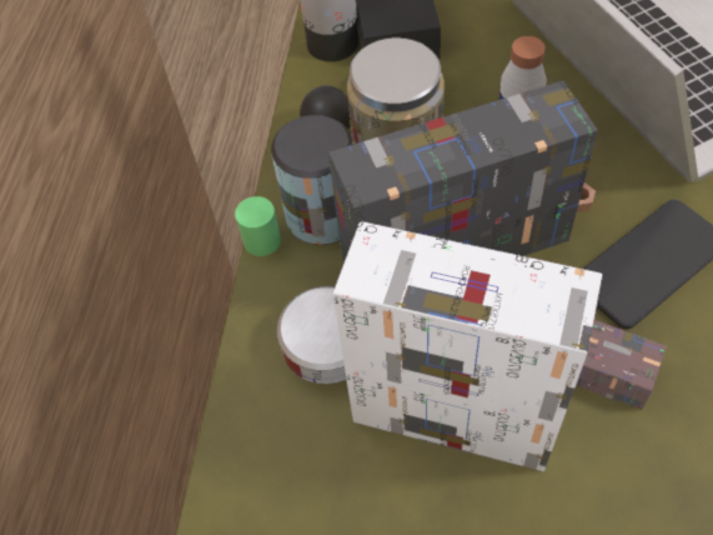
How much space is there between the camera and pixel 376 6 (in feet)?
3.132

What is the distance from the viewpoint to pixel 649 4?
982 mm

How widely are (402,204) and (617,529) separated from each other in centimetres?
31.1

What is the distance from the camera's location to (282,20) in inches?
94.29

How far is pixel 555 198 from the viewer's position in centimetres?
75.0

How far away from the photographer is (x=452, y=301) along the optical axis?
54.6 cm

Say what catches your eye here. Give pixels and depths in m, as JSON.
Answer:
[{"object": "cylinder", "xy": [257, 225], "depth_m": 0.796}, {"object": "can", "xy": [312, 336], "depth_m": 0.740}, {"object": "laptop", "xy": [688, 21], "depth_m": 0.963}]

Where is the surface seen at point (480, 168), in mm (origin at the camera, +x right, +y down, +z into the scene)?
(99, -79, 677)

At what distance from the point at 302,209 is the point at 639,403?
0.345 meters

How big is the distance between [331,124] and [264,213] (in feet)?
0.346

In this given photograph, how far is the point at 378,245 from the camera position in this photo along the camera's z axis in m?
0.574

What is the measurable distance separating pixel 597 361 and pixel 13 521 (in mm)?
725

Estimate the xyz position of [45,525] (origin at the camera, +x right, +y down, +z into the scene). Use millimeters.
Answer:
(-403, 335, 1102)

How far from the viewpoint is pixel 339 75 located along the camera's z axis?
965 mm

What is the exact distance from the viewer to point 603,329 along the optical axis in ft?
2.366
